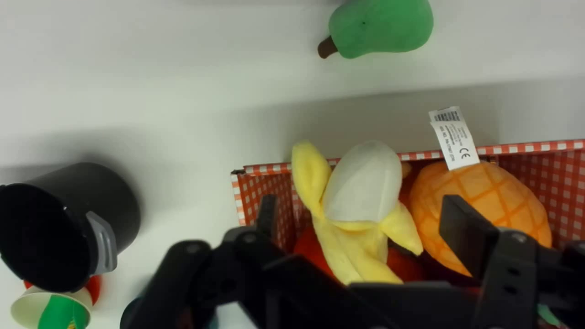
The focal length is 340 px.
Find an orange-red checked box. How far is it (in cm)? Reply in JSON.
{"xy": [539, 147], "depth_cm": 23.6}
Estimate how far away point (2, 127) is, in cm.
38.7
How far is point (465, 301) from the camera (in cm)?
9.0
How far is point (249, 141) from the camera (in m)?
0.361
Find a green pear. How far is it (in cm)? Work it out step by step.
Position in the image: (384, 27)
Endpoints: (328, 29), (432, 29)
Size in pixels = 432 - 328 = 104 px
Real size: about 8.7 cm
Depth = focal length * real size / size in pixels = 340 * 8.7 / 104 = 28.4 cm
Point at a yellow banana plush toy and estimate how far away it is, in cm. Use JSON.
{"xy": [349, 244], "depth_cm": 22.0}
